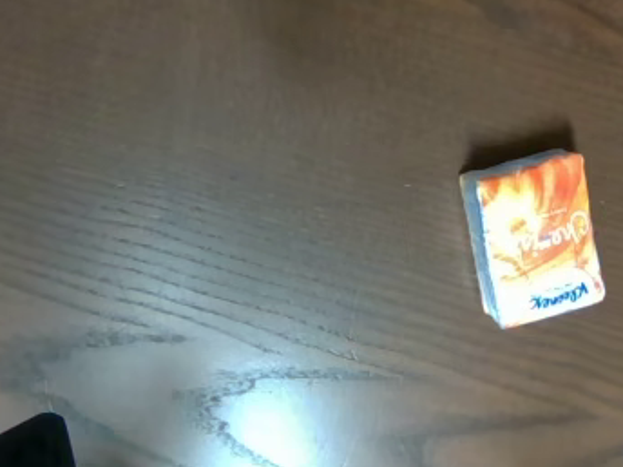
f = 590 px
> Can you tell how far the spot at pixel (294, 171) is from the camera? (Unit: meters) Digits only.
0.276
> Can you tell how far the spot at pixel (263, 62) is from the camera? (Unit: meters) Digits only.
0.265
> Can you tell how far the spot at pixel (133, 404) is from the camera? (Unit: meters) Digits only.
0.296
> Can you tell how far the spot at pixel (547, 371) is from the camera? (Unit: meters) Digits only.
0.305
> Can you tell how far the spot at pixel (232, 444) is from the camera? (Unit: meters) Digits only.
0.304
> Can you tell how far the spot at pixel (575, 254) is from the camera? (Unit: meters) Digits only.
0.262
